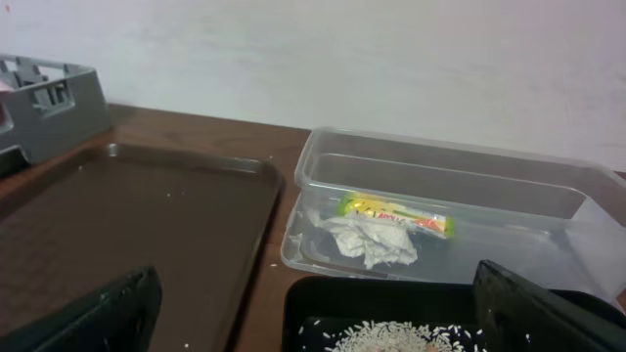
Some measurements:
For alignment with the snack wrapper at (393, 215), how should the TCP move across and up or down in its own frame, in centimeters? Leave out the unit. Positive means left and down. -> -8.9, 11.2
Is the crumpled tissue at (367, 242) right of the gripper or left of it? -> right
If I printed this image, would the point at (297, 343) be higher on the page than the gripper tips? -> No.
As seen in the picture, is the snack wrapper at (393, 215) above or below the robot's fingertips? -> Above.
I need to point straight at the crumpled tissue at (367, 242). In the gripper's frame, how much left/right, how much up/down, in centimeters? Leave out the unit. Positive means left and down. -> -5.4, 11.7
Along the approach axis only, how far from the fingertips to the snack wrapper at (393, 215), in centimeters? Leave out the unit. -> 22.4
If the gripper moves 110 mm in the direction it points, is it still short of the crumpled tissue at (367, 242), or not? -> Yes.
